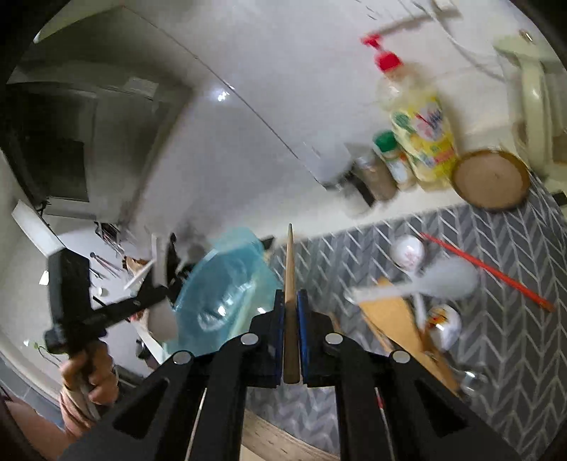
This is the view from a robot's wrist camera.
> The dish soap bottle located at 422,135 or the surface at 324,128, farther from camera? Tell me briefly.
The surface at 324,128, I'd say.
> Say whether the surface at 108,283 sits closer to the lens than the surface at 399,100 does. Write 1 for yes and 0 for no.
0
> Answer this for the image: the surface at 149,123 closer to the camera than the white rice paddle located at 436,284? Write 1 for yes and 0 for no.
0
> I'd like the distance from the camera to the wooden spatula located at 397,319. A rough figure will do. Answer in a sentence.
It's roughly 22 centimeters from the lens.
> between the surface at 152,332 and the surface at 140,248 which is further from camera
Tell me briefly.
Probably the surface at 140,248.
